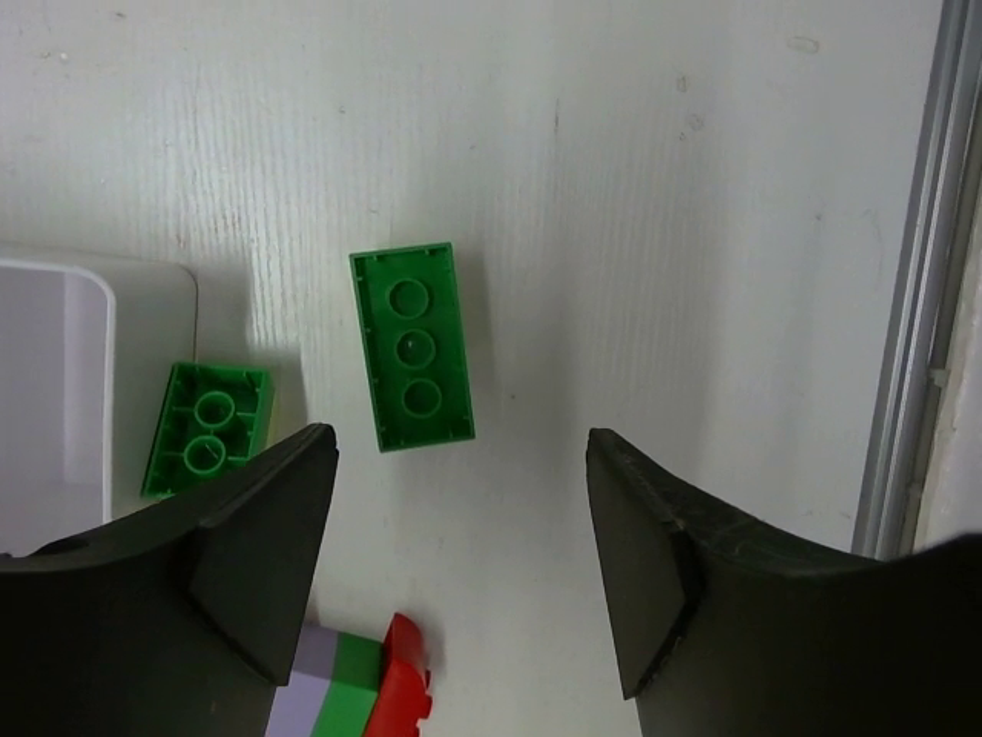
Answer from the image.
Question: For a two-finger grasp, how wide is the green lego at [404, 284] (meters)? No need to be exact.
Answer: 0.03

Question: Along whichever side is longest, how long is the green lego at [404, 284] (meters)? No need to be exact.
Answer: 0.06

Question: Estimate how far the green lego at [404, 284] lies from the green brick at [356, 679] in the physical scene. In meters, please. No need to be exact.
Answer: 0.16

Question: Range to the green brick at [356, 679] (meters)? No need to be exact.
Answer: 0.24

